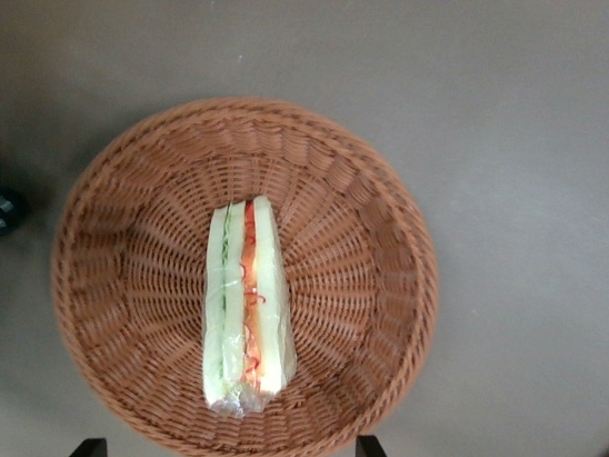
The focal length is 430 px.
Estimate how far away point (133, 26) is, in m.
0.328
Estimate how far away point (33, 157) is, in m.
0.355
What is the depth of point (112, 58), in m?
0.334
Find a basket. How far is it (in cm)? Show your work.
Position in the image: (132, 232)
Edge pixels: (52, 282), (436, 282)
Apparent size = 436 - 52 = 384 px
Physical size: about 28.9 cm
Depth = focal length * physical size / apparent size = 430 * 28.9 / 384 = 32.4 cm
